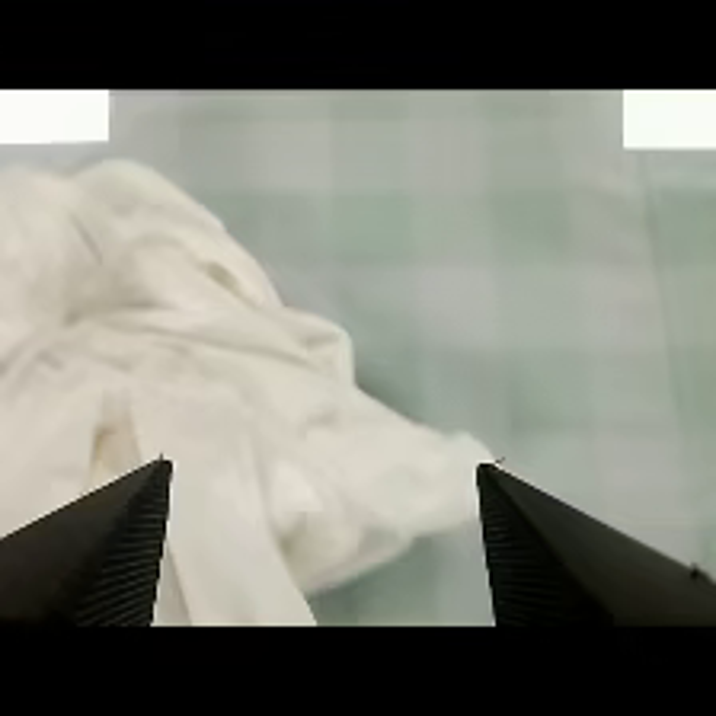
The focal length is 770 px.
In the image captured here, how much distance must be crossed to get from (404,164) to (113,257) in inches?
5.87

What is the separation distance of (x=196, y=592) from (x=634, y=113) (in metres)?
0.312

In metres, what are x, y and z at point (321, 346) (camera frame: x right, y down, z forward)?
(-0.006, -0.011, 0.351)

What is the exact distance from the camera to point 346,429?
0.335 metres

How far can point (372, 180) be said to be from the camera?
0.382m

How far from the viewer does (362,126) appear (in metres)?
0.389

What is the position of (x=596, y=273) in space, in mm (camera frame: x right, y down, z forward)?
(125, -46, 367)

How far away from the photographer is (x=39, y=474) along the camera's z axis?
1.037 ft

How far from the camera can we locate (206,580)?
0.305m

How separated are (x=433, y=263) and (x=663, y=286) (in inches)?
4.30

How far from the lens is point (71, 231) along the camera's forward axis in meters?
0.351

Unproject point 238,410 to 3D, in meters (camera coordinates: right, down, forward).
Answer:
(-0.041, 0.017, 0.327)

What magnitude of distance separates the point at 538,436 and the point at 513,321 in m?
0.056

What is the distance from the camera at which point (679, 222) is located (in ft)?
1.222

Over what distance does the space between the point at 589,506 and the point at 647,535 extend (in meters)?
0.027

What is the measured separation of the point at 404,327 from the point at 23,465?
17.8 centimetres

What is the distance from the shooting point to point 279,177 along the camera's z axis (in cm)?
38.3

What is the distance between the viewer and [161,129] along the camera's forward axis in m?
0.393
